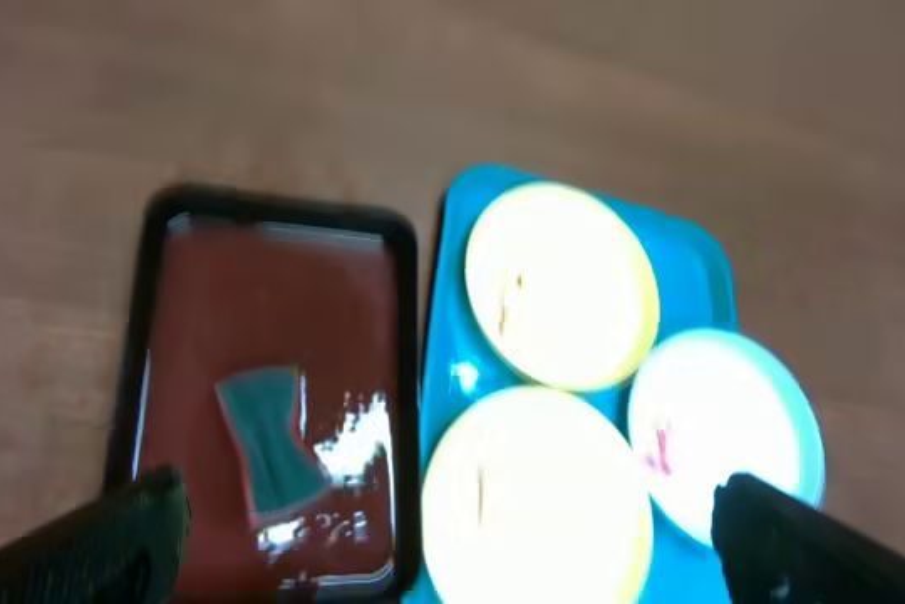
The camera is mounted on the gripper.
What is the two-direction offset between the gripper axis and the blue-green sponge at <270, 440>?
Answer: 123mm to the left and 172mm down
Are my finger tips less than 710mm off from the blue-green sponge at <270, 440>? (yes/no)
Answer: yes
